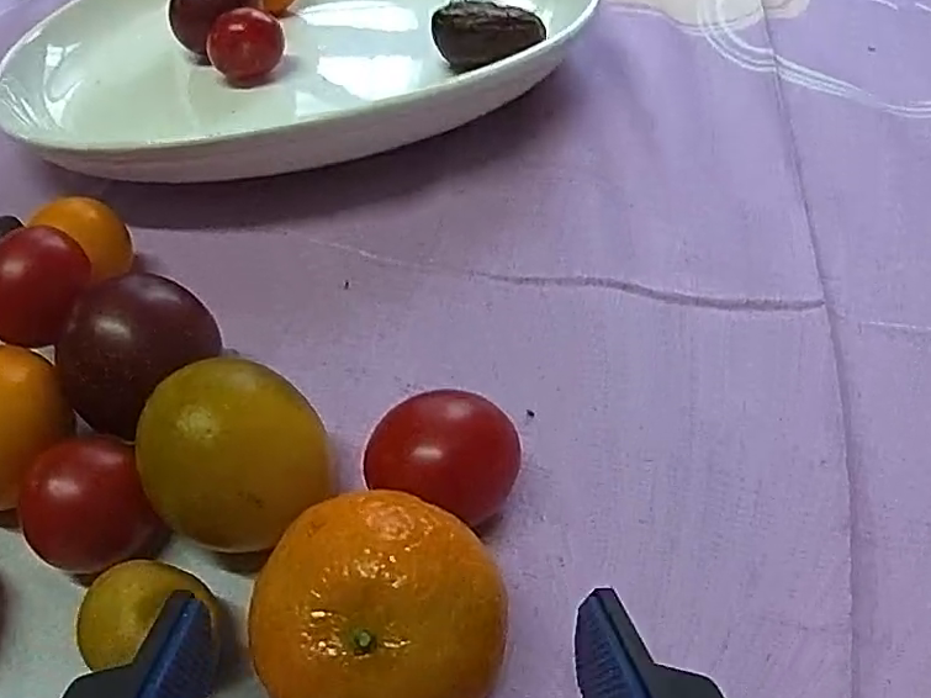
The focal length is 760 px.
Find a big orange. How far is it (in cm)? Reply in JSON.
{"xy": [381, 604], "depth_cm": 11.2}
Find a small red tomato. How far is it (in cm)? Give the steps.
Position in the image: (450, 448)
Edge pixels: (377, 424), (517, 476)
Size in the image = √((517 - 377)² + (476 - 424)²) = 149 px
True size ≈ 2.8 cm
Distance from the camera = focal length · true size / size in the image = 760 · 2.8 / 149 = 14.3 cm
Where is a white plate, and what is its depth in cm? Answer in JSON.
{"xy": [100, 86], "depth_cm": 30.2}
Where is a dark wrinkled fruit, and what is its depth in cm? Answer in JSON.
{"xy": [470, 31], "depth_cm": 24.7}
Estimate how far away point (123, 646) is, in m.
0.124
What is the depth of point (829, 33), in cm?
27.7
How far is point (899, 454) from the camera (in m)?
0.150
